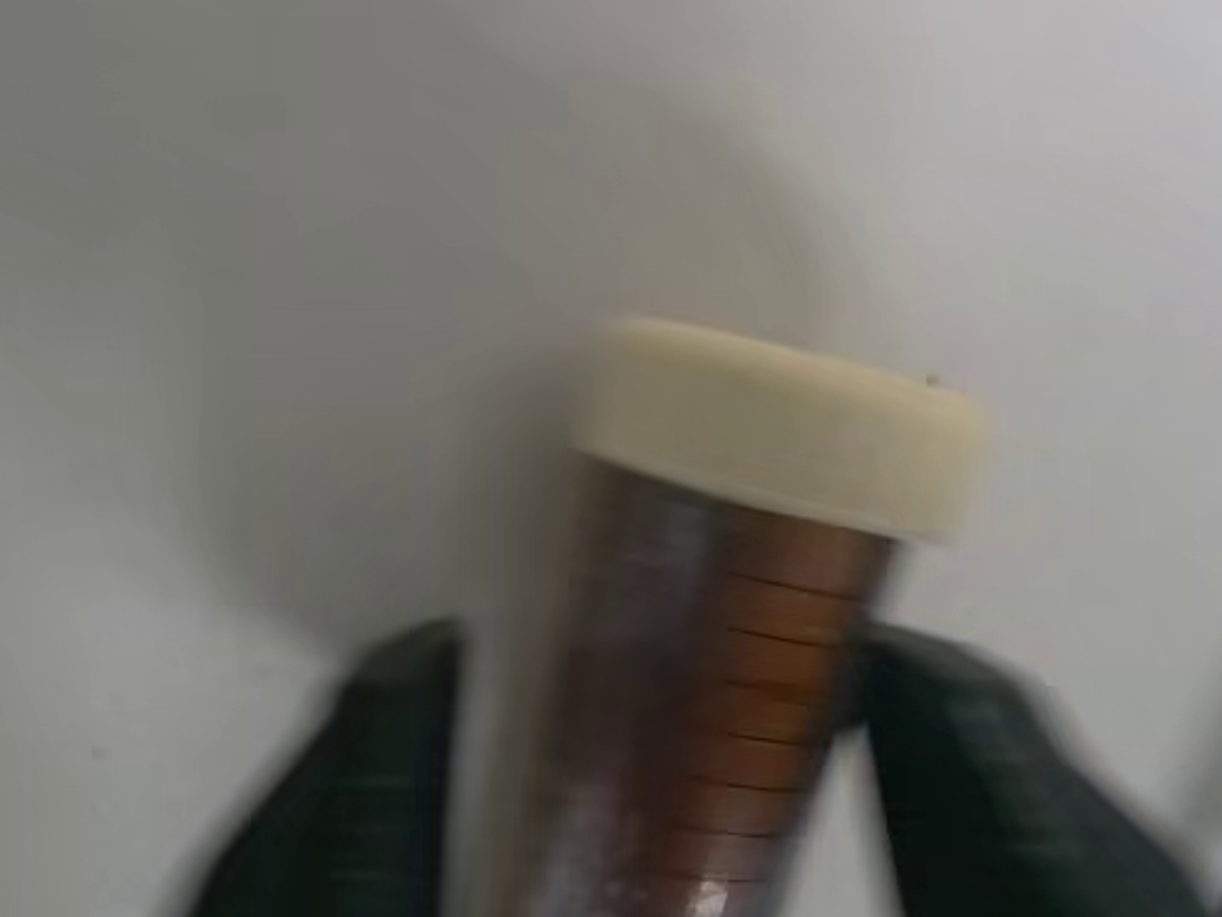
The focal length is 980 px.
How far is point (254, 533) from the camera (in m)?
0.102
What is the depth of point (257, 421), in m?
0.099
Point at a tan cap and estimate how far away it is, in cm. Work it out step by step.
Position in the image: (783, 431)
Edges: (759, 507), (797, 350)
Apparent size = sqrt((797 - 759)^2 + (507 - 350)^2) = 162 px
Real size: about 1.3 cm
Depth = focal length * real size / apparent size = 980 * 1.3 / 162 = 7.9 cm
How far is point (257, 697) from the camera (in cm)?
10.7
